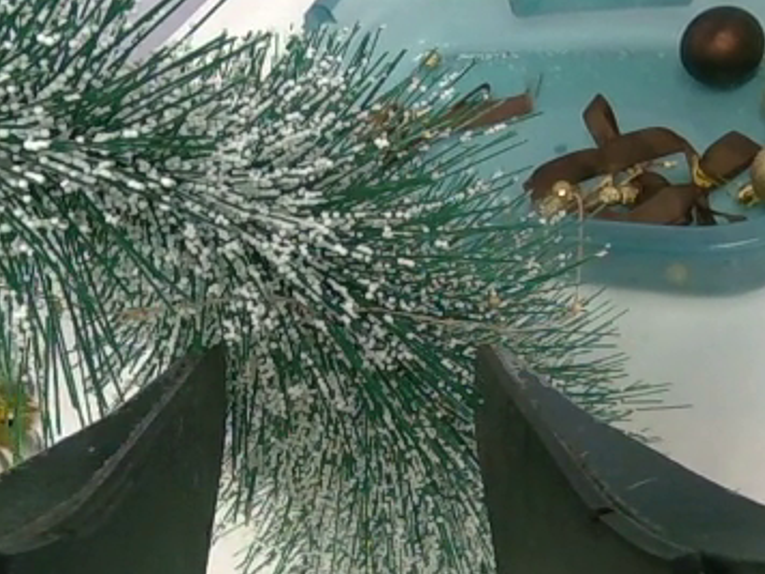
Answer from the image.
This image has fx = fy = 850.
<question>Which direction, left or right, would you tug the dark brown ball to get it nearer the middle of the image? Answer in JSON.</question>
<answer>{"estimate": "left"}</answer>
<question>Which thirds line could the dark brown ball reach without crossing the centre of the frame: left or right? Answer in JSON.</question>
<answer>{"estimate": "right"}</answer>
